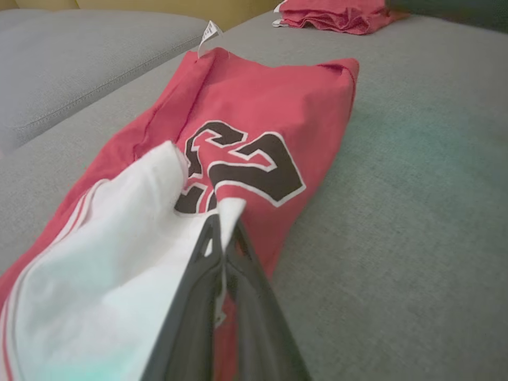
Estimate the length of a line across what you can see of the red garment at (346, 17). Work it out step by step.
Actual size ≈ 16.9 cm
Edge pixels: (282, 17), (404, 17)
Apparent size = 404 - 282 = 122 px
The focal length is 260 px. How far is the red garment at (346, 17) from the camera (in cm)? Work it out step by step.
Distance from the camera = focal length · actual size / apparent size = 260 · 16.9 / 122 = 36.0 cm
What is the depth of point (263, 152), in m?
0.130
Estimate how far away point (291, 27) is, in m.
0.382
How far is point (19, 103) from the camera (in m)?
0.470
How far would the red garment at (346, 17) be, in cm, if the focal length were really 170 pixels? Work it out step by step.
Distance from the camera = focal length · actual size / apparent size = 170 · 16.9 / 122 = 23.5 cm
